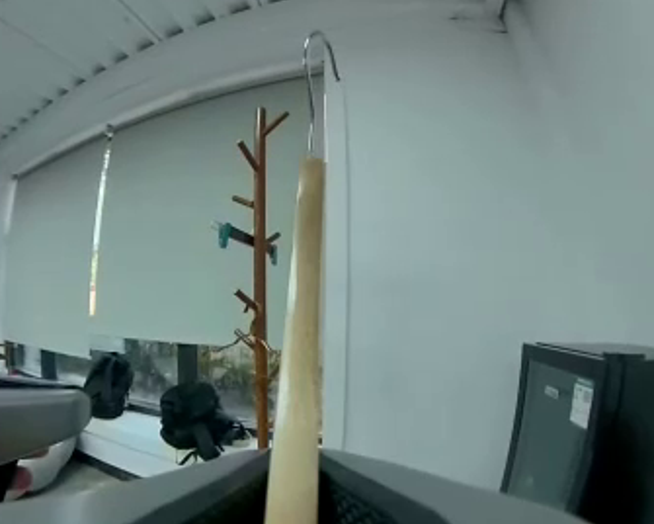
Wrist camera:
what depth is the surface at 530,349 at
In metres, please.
Roughly 0.757 metres.

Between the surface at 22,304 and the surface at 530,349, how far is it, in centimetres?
I'd say 372.5 centimetres.

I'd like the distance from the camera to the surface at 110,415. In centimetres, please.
Looks like 144.7 centimetres.

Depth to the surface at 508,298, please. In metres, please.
It's about 1.119 metres away.

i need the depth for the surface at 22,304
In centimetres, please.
Maybe 197.5 centimetres.

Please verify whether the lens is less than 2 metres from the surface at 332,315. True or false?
true

